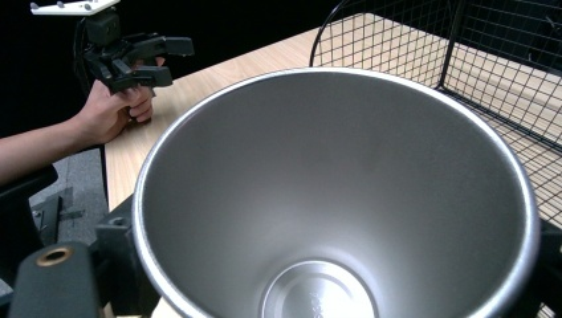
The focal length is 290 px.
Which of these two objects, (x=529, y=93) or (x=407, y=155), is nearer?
(x=407, y=155)

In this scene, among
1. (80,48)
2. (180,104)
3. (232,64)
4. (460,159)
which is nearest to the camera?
(460,159)

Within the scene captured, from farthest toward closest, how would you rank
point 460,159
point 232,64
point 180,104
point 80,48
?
point 232,64
point 180,104
point 80,48
point 460,159

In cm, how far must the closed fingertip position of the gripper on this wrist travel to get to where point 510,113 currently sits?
35.9

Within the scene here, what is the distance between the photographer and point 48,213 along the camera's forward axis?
4.147 ft

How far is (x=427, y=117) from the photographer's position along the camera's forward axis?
7.7 centimetres

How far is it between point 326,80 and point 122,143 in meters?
0.432

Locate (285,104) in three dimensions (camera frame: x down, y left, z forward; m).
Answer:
(-0.017, -0.002, 0.089)

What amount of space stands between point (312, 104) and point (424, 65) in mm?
444

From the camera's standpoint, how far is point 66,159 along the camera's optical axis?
1548mm

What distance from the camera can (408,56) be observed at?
482 mm

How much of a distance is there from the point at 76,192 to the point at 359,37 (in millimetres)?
1431

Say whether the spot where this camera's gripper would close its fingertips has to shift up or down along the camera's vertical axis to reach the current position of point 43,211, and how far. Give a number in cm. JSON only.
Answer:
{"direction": "down", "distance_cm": 23.0}

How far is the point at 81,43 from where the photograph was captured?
373mm

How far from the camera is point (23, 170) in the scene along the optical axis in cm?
40.0

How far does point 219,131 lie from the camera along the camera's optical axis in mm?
84

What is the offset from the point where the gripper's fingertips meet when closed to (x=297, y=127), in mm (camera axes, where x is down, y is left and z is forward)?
(-17, 3, -18)

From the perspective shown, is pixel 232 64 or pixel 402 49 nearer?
pixel 402 49

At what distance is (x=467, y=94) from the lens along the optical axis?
0.385 meters

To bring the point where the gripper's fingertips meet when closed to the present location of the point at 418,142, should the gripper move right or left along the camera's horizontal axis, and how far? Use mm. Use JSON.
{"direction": "right", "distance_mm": 30}

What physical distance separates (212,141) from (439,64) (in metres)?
0.477

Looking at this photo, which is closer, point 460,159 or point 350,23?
point 460,159

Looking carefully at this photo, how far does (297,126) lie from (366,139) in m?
0.022

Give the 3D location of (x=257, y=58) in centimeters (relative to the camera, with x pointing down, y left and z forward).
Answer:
(-19.8, 4.5, 57.1)

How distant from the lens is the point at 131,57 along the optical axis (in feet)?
1.307

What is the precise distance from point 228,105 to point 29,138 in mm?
454

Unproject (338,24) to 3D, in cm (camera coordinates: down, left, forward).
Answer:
(-28.8, -12.4, 61.5)
